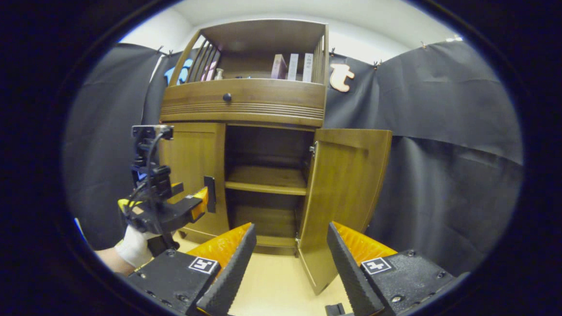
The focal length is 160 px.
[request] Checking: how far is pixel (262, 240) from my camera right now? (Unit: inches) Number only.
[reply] 22.6
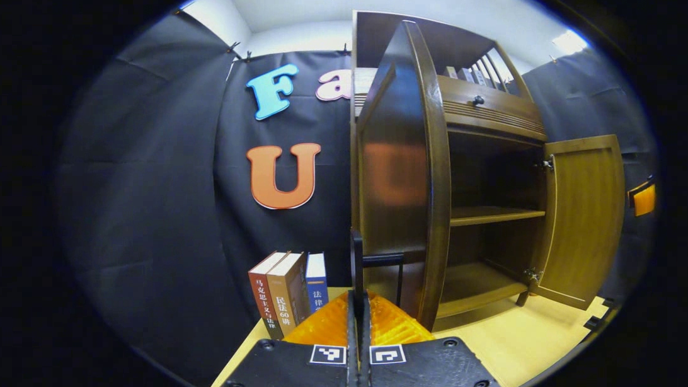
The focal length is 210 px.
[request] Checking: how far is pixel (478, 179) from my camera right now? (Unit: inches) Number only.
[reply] 26.0
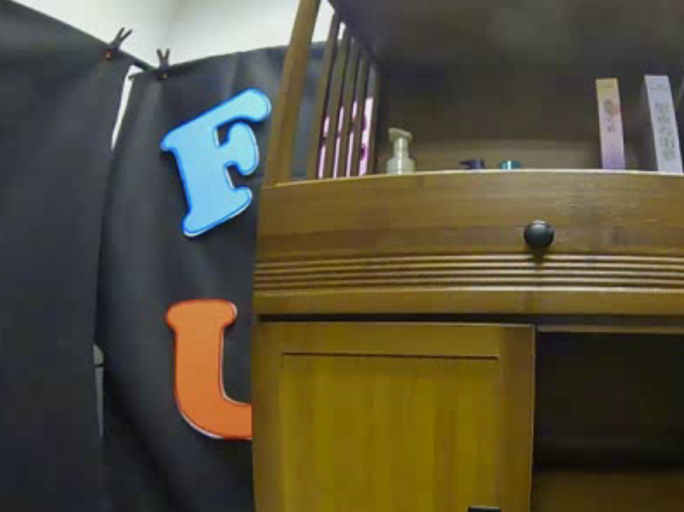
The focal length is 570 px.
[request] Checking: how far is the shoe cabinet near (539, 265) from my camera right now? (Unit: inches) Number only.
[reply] 17.6
